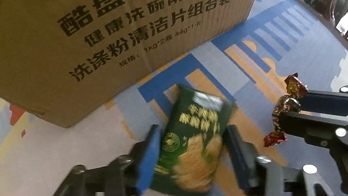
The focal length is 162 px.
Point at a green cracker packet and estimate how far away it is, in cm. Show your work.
Pixel: (196, 140)
Edges: (162, 135), (221, 153)
Apparent size = sqrt((221 - 162)^2 + (153 - 135)^2) = 62 px
Real size ≈ 4.5 cm
Distance from the camera = focal length * real size / apparent size = 162 * 4.5 / 62 = 11.8 cm
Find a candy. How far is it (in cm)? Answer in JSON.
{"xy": [287, 105], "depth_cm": 10.5}
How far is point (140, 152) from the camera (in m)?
0.09
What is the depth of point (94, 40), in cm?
7.6
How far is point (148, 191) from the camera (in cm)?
10.5
